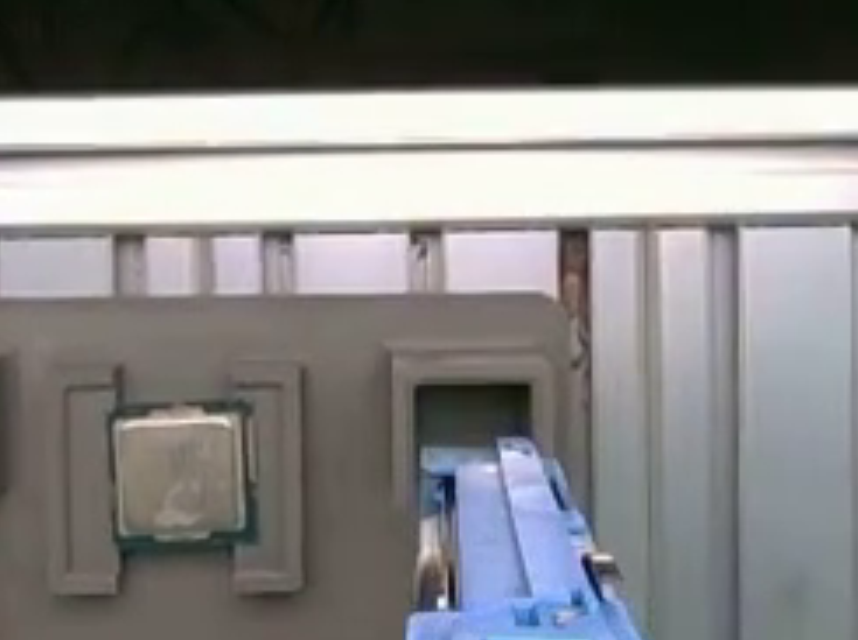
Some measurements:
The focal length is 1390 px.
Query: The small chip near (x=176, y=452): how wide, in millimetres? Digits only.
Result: 33
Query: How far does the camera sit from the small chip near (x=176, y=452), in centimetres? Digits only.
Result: 35.6
